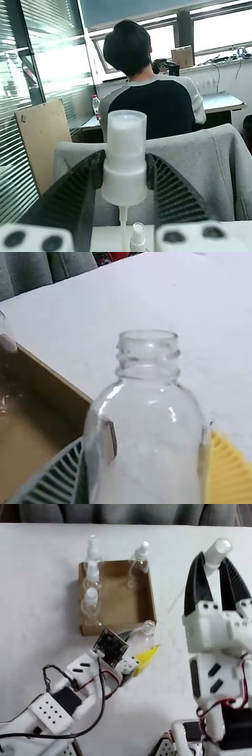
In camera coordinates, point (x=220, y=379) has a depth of 31.8 centimeters.
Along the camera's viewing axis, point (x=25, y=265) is 54.1 centimeters out.
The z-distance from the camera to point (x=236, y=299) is 44.2 centimeters.
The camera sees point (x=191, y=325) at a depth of 40.2 centimeters.
